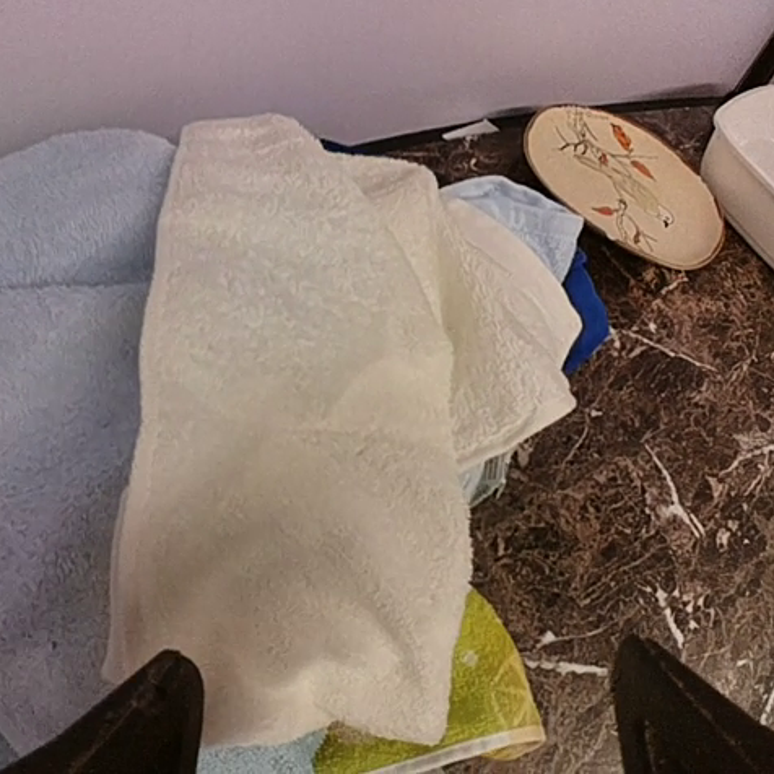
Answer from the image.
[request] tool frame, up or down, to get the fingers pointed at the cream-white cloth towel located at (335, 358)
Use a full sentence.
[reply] In the gripper's own frame, the vertical direction toward the cream-white cloth towel located at (335, 358) is up.
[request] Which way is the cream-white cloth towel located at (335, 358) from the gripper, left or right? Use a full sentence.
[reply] The cream-white cloth towel located at (335, 358) is positioned to the gripper's left.
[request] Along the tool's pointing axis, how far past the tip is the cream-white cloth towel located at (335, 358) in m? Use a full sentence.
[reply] Along the gripper's pointing direction, the cream-white cloth towel located at (335, 358) lies ahead of the fingertips by 0.093 m.
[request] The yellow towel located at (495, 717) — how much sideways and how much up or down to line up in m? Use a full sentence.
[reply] For the TCP to aim directly at the yellow towel located at (495, 717), the required in-plane correction is 0.036 m to the right and 0.109 m down.
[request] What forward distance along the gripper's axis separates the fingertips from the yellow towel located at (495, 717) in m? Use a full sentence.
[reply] The approach depth from the fingertips to the yellow towel located at (495, 717) is about 0.059 m.
